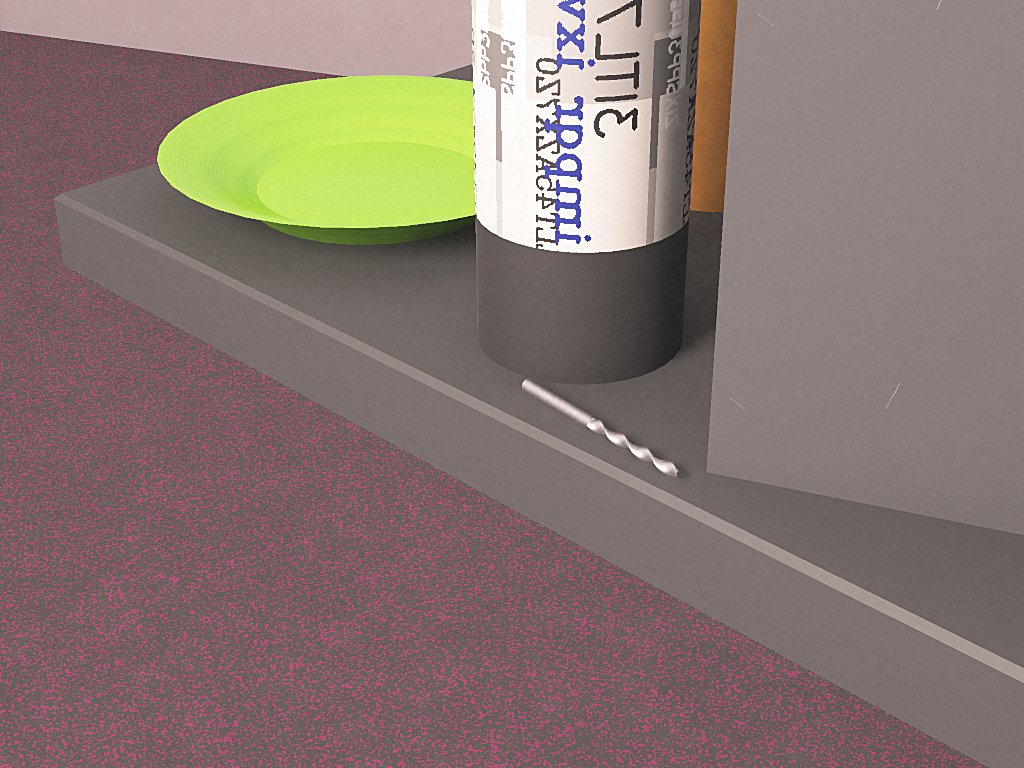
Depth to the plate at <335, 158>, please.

581 mm.

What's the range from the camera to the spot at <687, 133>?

424 mm.

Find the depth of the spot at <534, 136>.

410 mm.

